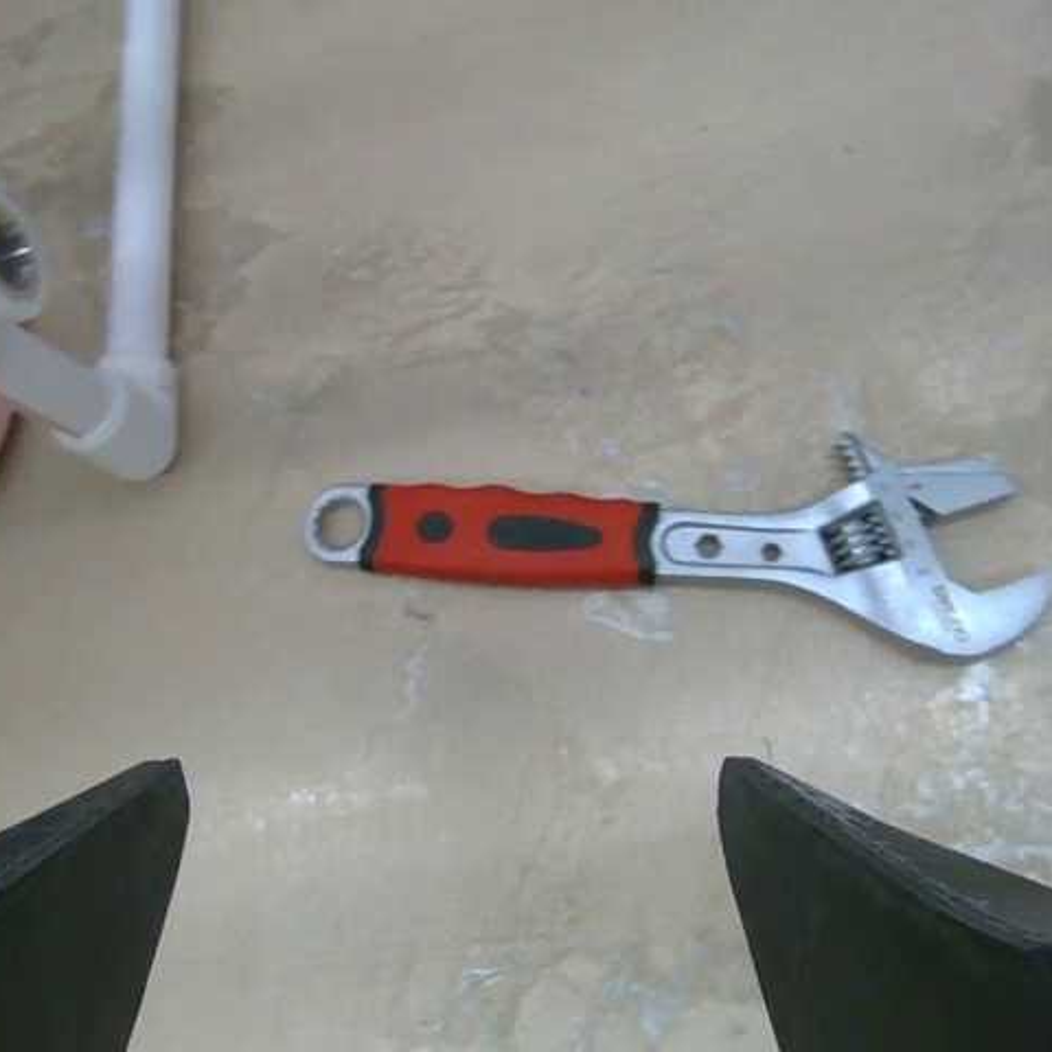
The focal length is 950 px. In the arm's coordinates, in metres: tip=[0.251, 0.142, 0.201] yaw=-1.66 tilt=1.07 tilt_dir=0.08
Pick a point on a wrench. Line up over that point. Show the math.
Wrench: at (487, 535)
Where the gripper would land: (609, 811)
Gap right in the picture ≈ -0.037 m
Gap up in the picture ≈ 0.095 m
Picture right, in the arm's axes = (cos(yaw), sin(yaw)) = (cos(-1.66), sin(-1.66)) = (-0.089, -0.996)
Picture up, in the arm's axes = (-sin(yaw), cos(yaw)) = (0.996, -0.089)
Move = gap right × picture right + gap up × picture up = -0.037 × (-0.089, -0.996) + 0.095 × (0.996, -0.089) = (0.098, 0.028) m
New position = tip + move = (0.251, 0.142) + (0.098, 0.028) = (0.349, 0.170) m
Distance to move = √(0.098² + 0.028²) = 0.102 m
Lined up already (within 0.02 m)? 0.102 ≥ 0.02, so no
